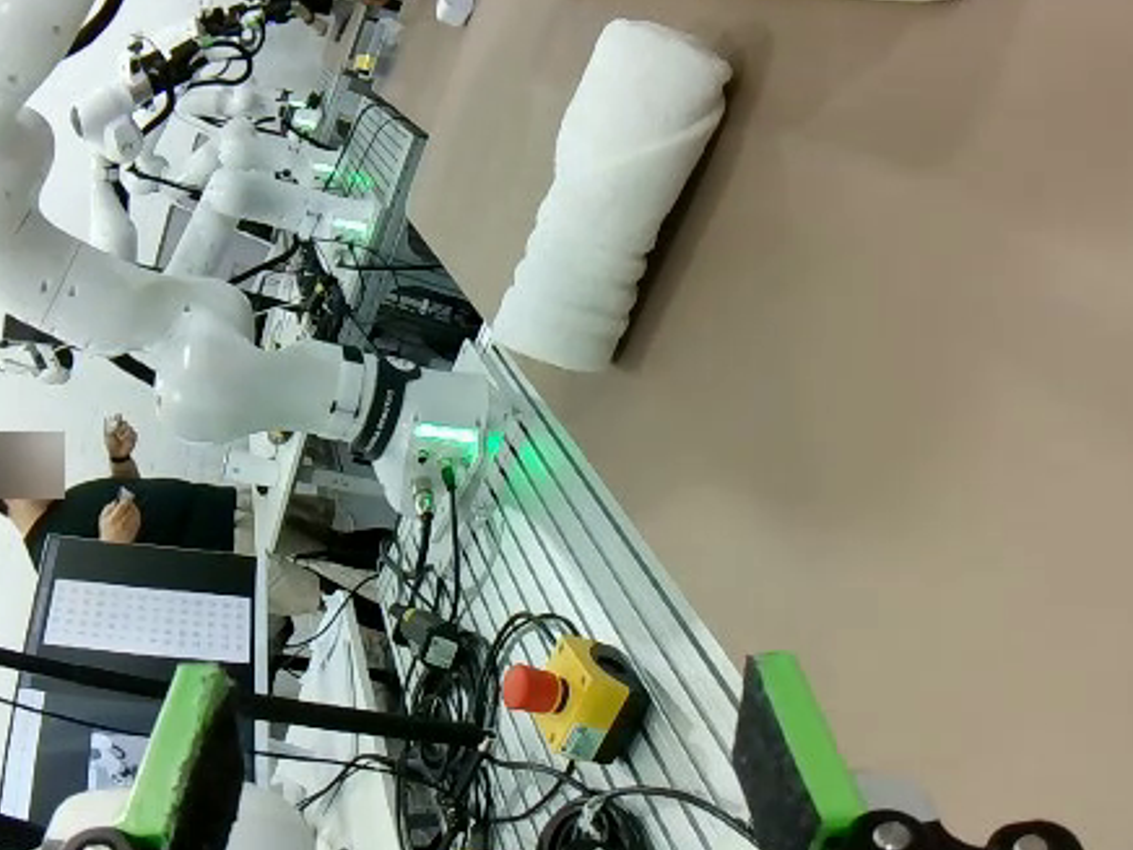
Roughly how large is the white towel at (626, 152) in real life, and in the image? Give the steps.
Physical size ≈ 21.9 cm
Edges: (536, 359), (680, 31)
Size in pixels = sqrt((680 - 536)^2 + (359 - 31)^2) = 358 px
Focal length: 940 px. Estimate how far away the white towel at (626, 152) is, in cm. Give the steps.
Distance = focal length * physical size / size in pixels = 940 * 21.9 / 358 = 57.5 cm
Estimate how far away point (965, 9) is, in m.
0.360
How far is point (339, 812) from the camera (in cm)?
123.5
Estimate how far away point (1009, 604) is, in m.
0.290
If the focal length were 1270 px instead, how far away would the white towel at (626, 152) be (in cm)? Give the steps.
Distance = focal length * physical size / size in pixels = 1270 * 21.9 / 358 = 77.7 cm
